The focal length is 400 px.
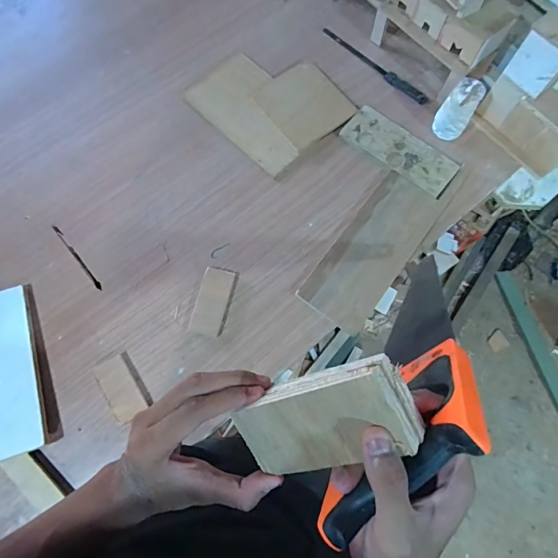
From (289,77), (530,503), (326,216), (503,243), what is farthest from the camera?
(503,243)

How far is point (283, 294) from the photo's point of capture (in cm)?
74.2

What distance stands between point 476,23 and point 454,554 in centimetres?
148.1

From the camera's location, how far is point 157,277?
0.754 m

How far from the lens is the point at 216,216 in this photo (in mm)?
790

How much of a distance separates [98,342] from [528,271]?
1517 millimetres

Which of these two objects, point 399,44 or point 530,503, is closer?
point 399,44

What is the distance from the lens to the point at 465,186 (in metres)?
0.802

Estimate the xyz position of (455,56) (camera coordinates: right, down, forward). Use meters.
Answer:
(0.352, -0.443, 0.789)

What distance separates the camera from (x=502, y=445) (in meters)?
1.339

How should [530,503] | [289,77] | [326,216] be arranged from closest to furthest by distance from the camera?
[326,216]
[289,77]
[530,503]

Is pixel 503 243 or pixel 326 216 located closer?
pixel 326 216

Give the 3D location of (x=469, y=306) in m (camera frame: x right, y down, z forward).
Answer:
(0.710, 0.104, 1.477)

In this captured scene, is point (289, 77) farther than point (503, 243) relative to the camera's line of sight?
No

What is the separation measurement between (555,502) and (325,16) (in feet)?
5.270

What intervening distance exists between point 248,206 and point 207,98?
0.275 m

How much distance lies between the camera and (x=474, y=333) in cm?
146.7

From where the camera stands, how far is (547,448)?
1.343 meters

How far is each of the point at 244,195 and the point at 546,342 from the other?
1.288 meters

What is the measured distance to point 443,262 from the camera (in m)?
1.409

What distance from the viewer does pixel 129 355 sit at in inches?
28.06

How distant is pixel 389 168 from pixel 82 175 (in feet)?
2.090

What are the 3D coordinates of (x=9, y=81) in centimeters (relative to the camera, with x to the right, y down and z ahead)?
(-59.8, -43.8, 87.9)
